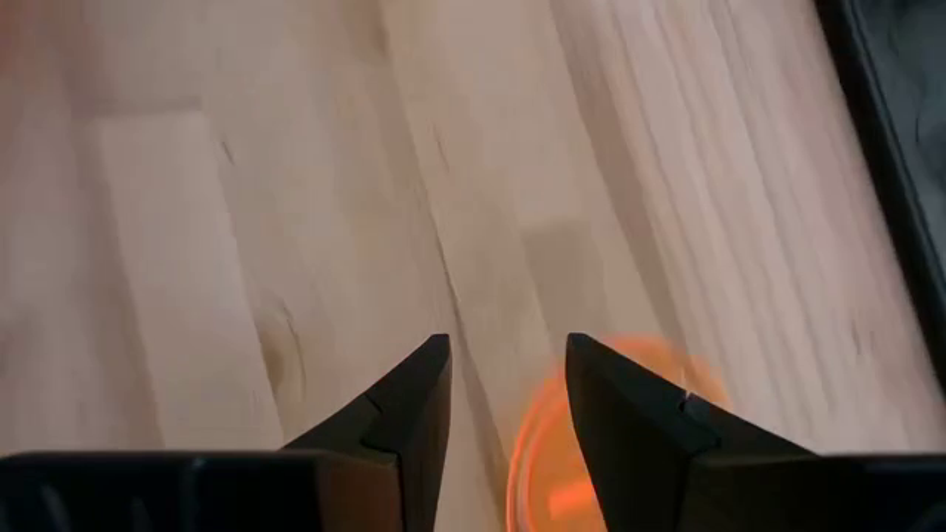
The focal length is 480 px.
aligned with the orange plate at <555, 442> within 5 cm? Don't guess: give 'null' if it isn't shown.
no

